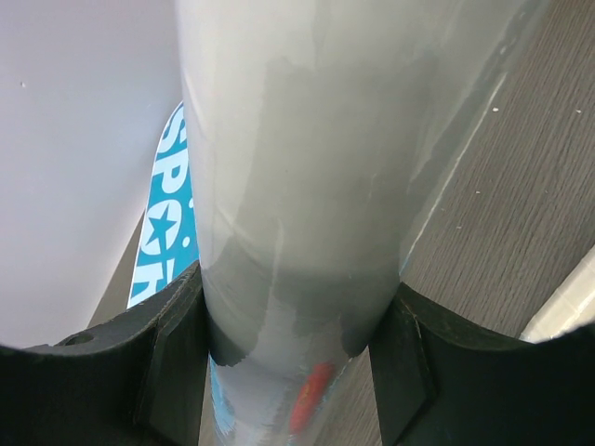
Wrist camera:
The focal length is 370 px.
1. what is distance of the spot at pixel column 424, row 118 to the camera
Use mm.
Around 58 millimeters.
2. Say which is nearer to the lens: the spot at pixel column 425, row 284 or the spot at pixel column 314, row 273.
The spot at pixel column 314, row 273.
3. How far is the spot at pixel column 233, row 164 to the spot at pixel column 314, row 273? Use mm.
Looks like 28 millimeters.
